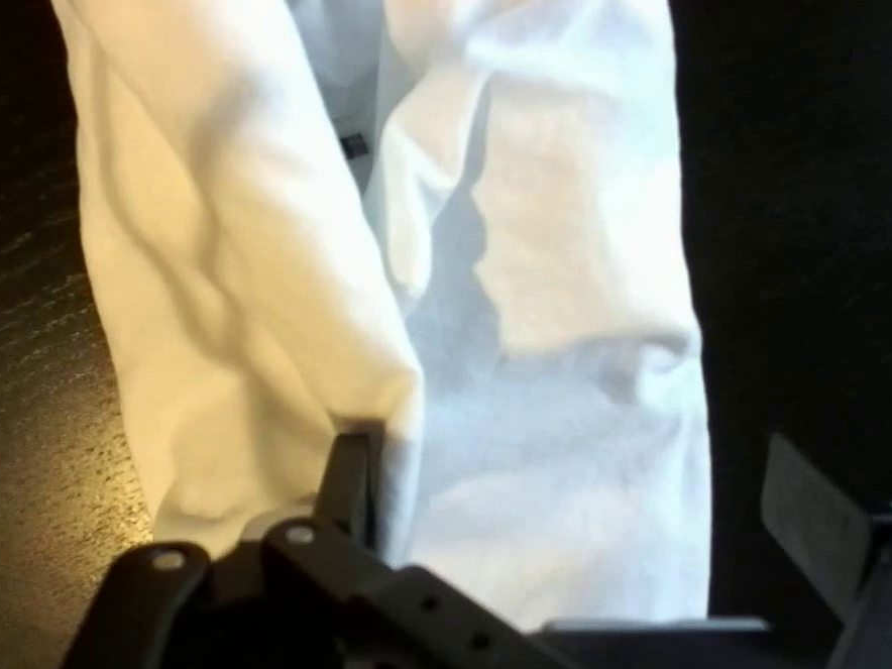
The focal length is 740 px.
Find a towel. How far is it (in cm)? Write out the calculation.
Position in the image: (381, 170)
Opposite edges: (103, 325), (688, 291)
Span in the image = √((688 - 103)² + (325 - 291)²) = 586 px
Real span ≈ 14.9 cm
Depth = focal length · real span / span in the image = 740 · 14.9 / 586 = 18.8 cm
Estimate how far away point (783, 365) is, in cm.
22.4
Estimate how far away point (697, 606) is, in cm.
19.3
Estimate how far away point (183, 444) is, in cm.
18.0
